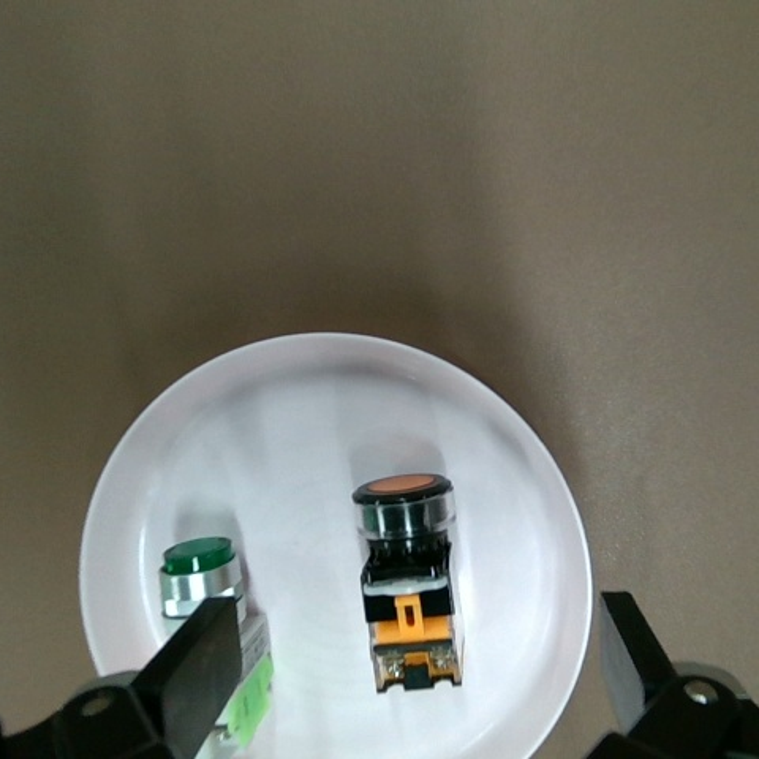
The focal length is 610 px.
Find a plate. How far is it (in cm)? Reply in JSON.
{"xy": [329, 364], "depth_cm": 22.2}
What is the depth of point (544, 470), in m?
0.215
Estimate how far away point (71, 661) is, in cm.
24.3
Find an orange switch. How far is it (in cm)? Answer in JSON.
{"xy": [410, 582], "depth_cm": 19.7}
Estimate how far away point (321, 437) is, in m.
0.229
